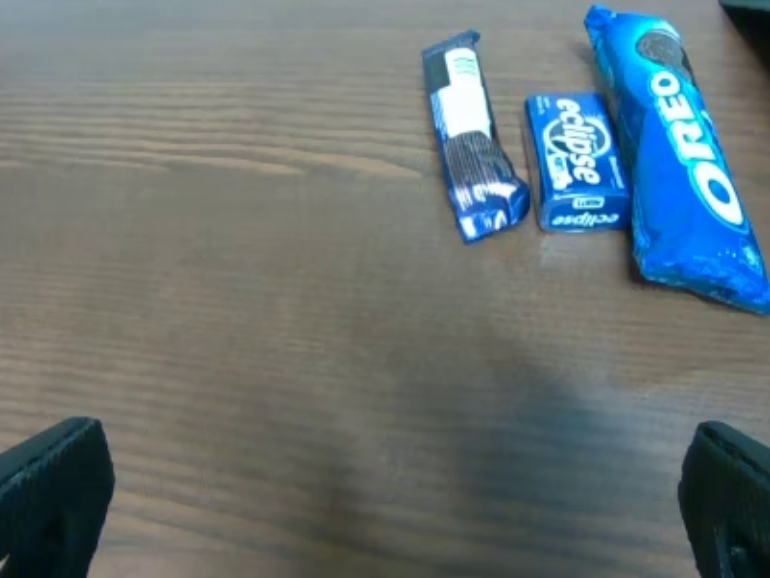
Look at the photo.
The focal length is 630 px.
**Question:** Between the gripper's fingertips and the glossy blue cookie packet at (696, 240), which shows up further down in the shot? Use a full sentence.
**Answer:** In the shot, the gripper's fingertips appear further down.

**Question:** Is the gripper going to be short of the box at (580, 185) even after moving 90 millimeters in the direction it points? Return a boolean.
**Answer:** True

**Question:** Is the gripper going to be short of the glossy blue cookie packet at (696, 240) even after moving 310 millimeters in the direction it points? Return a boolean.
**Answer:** False

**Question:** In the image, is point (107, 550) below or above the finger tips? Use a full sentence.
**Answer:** Point (107, 550) appears below the finger tips in the image.

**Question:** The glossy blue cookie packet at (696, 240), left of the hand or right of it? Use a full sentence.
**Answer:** To bring the tool in line with the glossy blue cookie packet at (696, 240), nudge it right.

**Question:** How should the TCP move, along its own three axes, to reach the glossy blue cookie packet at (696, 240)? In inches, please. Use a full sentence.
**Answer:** In the gripper frame, the offset from the fingertips to the glossy blue cookie packet at (696, 240) is 4.5 inches right, 1.3 inches down and 5.4 inches forward.

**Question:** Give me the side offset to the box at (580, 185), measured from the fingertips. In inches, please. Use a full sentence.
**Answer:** Measured left/right from the fingertips, the box at (580, 185) sits 3.3 inches right.

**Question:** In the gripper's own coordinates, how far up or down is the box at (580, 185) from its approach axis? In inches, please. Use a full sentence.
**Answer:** For the arm to point straight at the box at (580, 185), its up/down shift in the gripper's frame is 1.1 inches down.

